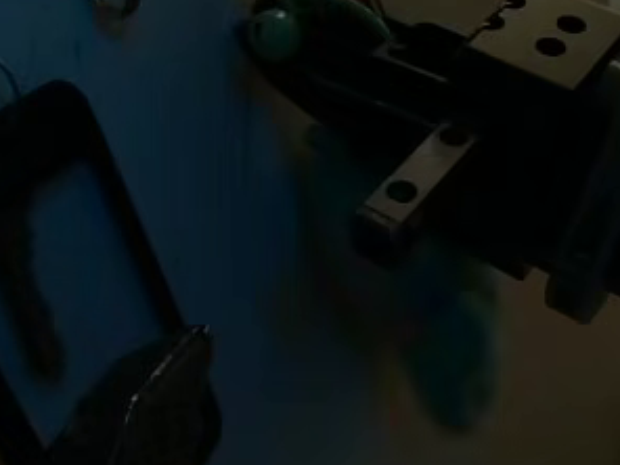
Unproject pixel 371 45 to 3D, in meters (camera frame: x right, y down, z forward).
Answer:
(0.015, -0.045, 0.202)

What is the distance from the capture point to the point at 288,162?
23.7 centimetres

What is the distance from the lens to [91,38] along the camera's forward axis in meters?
0.188

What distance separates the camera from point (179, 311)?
207 mm

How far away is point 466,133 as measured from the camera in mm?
179

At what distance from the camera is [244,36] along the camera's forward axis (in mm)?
222

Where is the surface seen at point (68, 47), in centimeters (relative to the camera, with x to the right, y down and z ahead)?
(-5.1, -3.9, 18.3)

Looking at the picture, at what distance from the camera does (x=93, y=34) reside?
18.8 centimetres

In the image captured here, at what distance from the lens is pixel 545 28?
0.601 feet

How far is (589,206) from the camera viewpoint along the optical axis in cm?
16.0

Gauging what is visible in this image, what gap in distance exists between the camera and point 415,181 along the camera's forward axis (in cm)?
16.9
